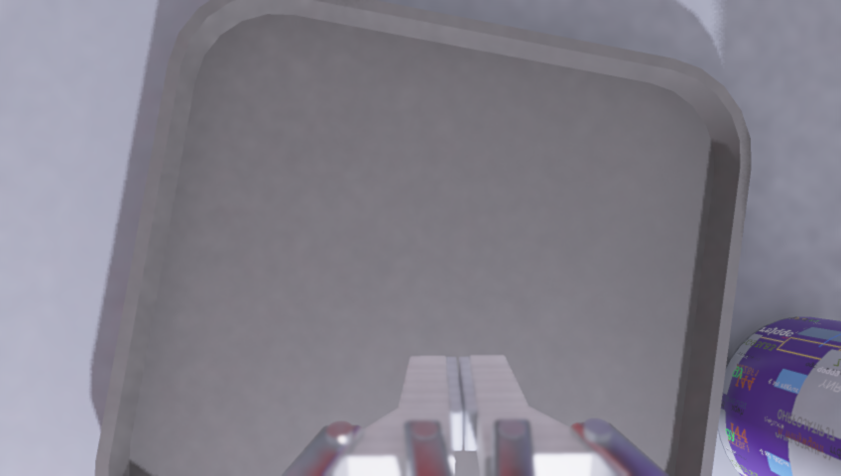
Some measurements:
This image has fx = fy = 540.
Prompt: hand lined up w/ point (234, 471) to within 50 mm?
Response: No

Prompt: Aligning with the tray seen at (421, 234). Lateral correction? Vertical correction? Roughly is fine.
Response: Left 8 mm; up 5 mm

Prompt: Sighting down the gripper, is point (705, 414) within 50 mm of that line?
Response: No

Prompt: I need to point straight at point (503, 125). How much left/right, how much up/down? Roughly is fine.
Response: Right 24 mm; up 44 mm

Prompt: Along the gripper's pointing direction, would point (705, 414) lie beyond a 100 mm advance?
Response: No

